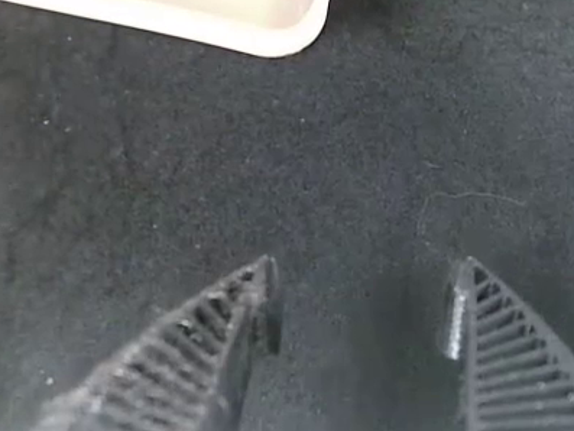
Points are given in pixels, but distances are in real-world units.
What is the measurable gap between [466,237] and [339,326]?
1.77 inches

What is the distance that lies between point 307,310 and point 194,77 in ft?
0.251

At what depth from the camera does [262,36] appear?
19.7 cm

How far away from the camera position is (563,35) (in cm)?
20.9

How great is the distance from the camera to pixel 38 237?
0.181m

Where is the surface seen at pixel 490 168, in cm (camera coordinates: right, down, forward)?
(6.1, -1.4, 19.4)

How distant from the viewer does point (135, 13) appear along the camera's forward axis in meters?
0.195

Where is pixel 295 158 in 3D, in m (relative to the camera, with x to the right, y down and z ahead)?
(0.003, -0.017, 0.191)

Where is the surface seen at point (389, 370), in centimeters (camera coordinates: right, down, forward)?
(2.8, 4.2, 17.8)

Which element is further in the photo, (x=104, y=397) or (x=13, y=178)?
(x=13, y=178)

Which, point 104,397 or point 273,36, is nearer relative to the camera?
point 104,397

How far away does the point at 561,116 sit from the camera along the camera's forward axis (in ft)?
0.658

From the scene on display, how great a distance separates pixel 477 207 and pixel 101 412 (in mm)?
132

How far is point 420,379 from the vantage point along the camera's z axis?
0.582 ft

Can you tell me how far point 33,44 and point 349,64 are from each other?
0.094 m

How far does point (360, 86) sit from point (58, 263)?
0.100 meters

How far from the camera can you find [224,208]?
186 millimetres

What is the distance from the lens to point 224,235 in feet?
0.604

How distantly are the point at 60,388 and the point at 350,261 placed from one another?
0.082 m

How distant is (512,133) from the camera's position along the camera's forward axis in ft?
0.649
